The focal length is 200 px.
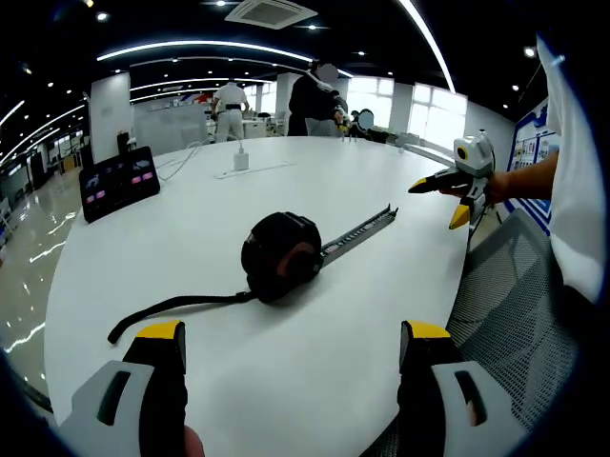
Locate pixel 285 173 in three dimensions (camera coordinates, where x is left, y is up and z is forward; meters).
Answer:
(0.043, 0.173, 0.583)

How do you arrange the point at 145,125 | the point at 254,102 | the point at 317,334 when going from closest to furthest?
the point at 317,334 → the point at 145,125 → the point at 254,102

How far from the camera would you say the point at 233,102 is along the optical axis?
2.258m

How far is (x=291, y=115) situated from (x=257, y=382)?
1782 millimetres

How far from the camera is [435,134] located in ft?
12.936

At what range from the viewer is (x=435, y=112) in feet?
12.129

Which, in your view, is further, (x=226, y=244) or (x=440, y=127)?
(x=440, y=127)

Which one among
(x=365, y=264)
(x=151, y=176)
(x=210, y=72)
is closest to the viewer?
(x=365, y=264)

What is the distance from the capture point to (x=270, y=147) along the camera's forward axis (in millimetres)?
927

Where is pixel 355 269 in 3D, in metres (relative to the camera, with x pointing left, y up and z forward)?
(-0.076, -0.053, 0.269)

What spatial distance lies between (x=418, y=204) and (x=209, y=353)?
1.919 feet

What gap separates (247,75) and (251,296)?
734.7cm

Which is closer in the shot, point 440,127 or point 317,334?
point 317,334

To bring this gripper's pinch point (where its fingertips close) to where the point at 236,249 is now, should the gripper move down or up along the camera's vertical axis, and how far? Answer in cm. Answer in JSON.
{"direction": "up", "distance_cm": 3.2}

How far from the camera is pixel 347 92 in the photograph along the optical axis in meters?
5.260

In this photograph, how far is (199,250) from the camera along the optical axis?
0.899 feet

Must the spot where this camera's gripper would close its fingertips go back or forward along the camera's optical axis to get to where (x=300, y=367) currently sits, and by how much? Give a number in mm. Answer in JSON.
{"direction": "forward", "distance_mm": 41}

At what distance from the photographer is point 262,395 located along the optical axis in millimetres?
130

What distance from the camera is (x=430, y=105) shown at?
3.698 meters

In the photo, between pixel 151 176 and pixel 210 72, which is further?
pixel 210 72

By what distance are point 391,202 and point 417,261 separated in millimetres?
235

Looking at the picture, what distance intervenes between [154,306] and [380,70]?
21.234 ft

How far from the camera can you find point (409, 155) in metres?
1.355

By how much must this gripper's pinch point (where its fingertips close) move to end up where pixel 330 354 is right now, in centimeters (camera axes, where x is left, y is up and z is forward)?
(-2.6, -6.2, 5.4)

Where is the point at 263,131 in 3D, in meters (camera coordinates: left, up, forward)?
(0.674, 1.847, 3.363)

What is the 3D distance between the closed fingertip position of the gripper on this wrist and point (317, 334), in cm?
8.8

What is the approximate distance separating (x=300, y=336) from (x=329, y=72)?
1930 mm
